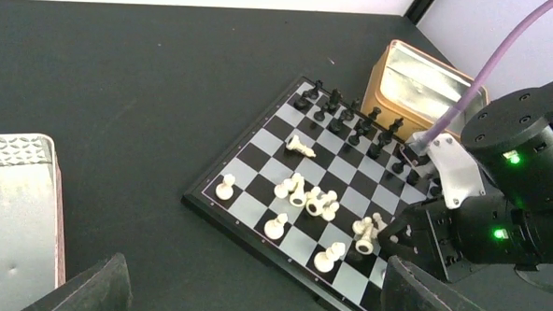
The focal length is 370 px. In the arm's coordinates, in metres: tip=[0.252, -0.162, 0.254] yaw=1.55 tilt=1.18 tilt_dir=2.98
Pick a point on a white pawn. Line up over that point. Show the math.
White pawn: pixel (223, 190)
Where the gripper would land: below the picture
Gap right in the picture ≈ 0.031 m
Gap up in the picture ≈ 0.179 m
Picture right, in the arm's axes = (cos(yaw), sin(yaw)) = (cos(1.55), sin(1.55)) = (0.021, 1.000)
Picture up, in the arm's axes = (-sin(yaw), cos(yaw)) = (-1.000, 0.021)
Move = gap right × picture right + gap up × picture up = 0.031 × (0.021, 1.000) + 0.179 × (-1.000, 0.021) = (-0.178, 0.035) m
Goal = tip + move = (0.252, -0.162) + (-0.178, 0.035) = (0.074, -0.127) m
Length of the move = √((-0.178)² + 0.035²) = 0.181 m
Lined up before the move (within 0.02 m)? 0.181 ≥ 0.02, so no
